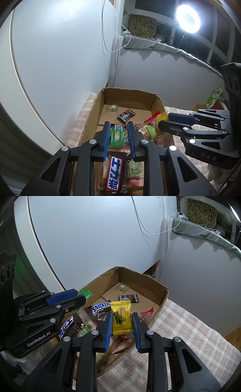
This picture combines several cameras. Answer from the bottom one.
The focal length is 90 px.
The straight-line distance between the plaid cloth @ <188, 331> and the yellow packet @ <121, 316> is 180 millimeters.
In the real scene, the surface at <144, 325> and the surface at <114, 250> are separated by 287 millimeters, point to point.
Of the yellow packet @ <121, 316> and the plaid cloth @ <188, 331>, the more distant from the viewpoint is the plaid cloth.
